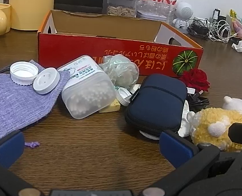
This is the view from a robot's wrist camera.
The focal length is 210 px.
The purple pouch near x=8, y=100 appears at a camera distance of 23.0 centimeters.
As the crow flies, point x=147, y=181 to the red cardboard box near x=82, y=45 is 24.4 centimeters.
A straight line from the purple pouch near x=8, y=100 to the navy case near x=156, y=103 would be 18.2 centimeters long.
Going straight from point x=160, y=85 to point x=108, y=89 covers 8.2 centimeters.
